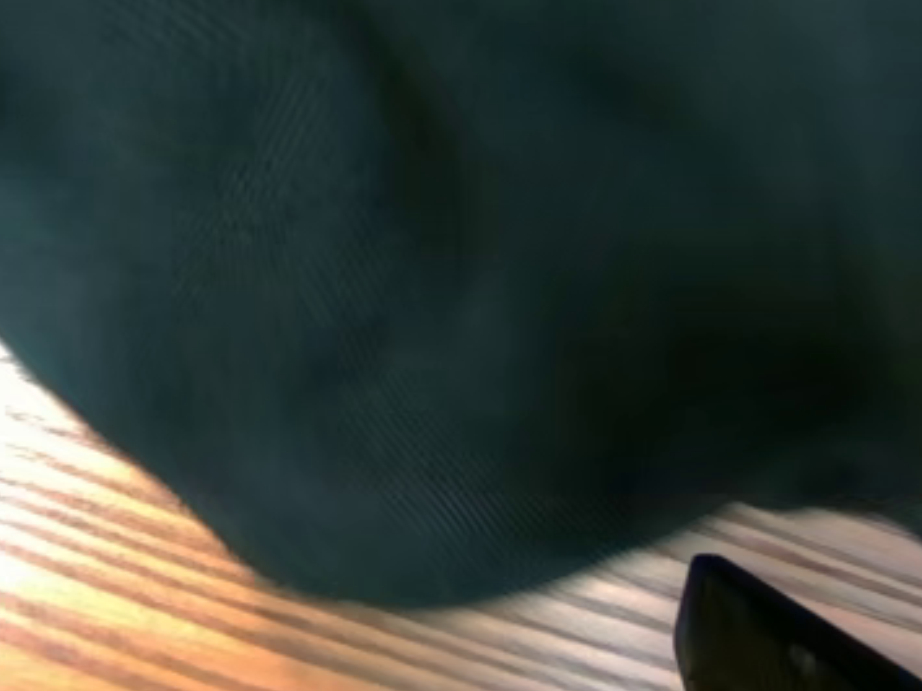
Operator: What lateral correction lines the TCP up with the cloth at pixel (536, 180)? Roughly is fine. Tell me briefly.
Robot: Something like 3 cm to the right.
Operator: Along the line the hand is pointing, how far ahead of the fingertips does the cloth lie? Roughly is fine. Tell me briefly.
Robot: 6 cm more.
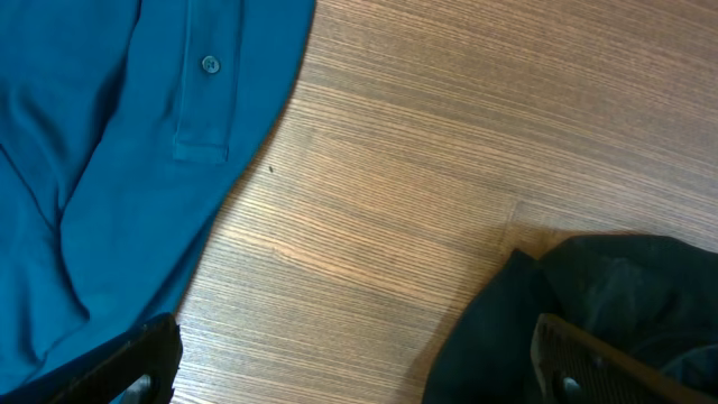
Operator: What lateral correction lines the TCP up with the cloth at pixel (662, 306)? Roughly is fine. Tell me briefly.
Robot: Something like 22 cm to the right.
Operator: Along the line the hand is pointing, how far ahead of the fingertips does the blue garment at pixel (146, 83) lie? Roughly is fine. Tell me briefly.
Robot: 18 cm more.
